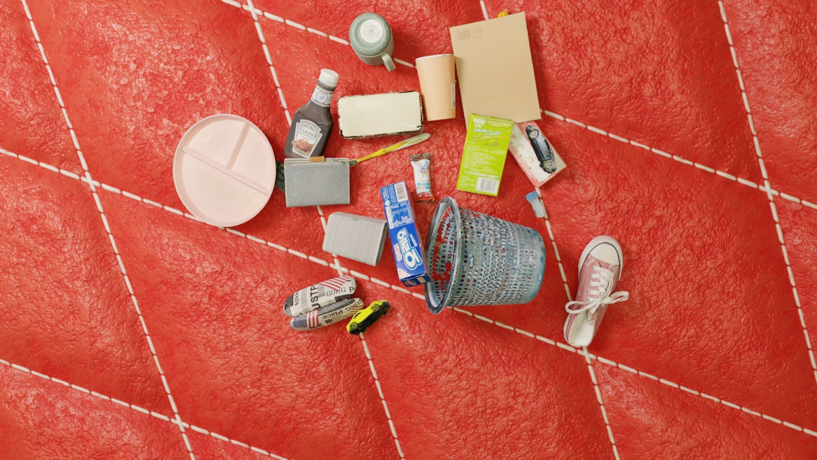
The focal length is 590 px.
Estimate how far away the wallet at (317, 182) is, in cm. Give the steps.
Edges: (285, 181), (349, 181)
Real size parallel to the image plane ≈ 13.1 cm
Apparent size = 349 - 285 = 64 px
Distance from the camera = focal length × real size / apparent size = 590 × 13.1 / 64 = 120.8 cm
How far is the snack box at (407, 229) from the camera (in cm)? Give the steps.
Edges: (393, 184), (415, 286)
Real size parallel to the image plane ≈ 20.6 cm
Apparent size = √((415 - 393)² + (286 - 184)²) = 104 px
Distance from the camera = focal length × real size / apparent size = 590 × 20.6 / 104 = 116.9 cm
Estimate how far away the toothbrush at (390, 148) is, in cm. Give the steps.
Edges: (350, 164), (429, 134)
Real size parallel to the image plane ≈ 17.6 cm
Apparent size = √((429 - 350)² + (164 - 134)²) = 85 px
Distance from the camera = focal length × real size / apparent size = 590 × 17.6 / 85 = 122.2 cm
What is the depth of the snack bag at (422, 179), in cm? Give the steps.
Edges: (420, 153), (423, 200)
Real size parallel to the image plane ≈ 9.7 cm
Apparent size = √((423 - 420)² + (200 - 153)²) = 47 px
Distance from the camera = focal length × real size / apparent size = 590 × 9.7 / 47 = 121.8 cm
